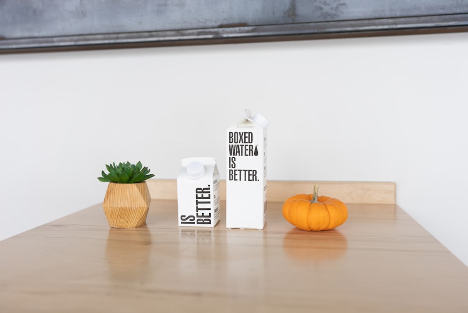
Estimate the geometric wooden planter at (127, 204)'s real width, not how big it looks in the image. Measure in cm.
I'd estimate 10.4 cm.
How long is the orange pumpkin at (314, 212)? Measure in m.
It's about 0.123 m long.
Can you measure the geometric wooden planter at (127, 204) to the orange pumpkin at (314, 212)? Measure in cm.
That's roughly 36.9 cm.
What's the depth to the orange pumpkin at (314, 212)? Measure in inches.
Somewhere near 42.6 in.
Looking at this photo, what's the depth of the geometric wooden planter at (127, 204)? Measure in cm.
Approximately 114.0 cm.
